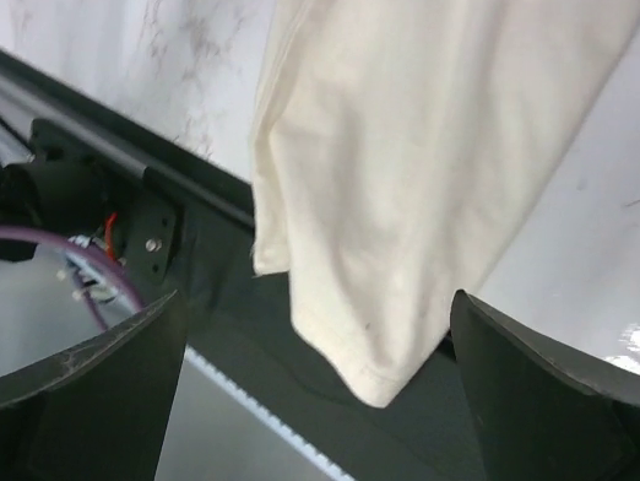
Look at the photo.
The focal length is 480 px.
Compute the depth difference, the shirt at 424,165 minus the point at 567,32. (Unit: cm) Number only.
4.7
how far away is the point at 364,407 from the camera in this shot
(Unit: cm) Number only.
29.7
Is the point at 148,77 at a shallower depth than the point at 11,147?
yes
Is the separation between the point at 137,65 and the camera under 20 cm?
no
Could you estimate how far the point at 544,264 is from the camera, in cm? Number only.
22.7
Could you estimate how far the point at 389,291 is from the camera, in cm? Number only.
25.2
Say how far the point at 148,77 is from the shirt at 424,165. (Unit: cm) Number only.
22.4
